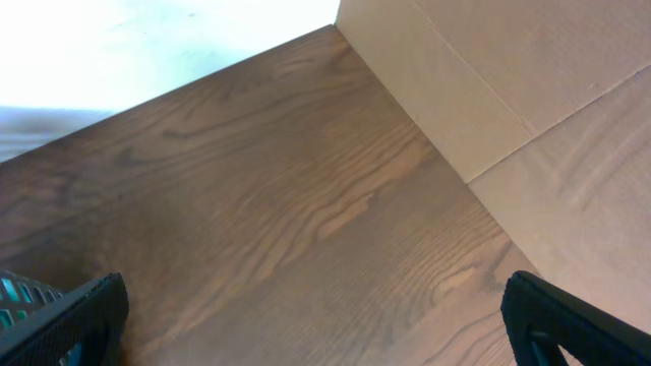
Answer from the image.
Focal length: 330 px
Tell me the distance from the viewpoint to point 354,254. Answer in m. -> 0.512 m
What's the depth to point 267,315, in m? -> 0.462 m
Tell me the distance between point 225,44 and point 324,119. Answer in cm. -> 20.9 cm
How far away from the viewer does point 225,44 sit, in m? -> 0.551 m
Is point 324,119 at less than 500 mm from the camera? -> no
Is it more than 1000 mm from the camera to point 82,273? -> no
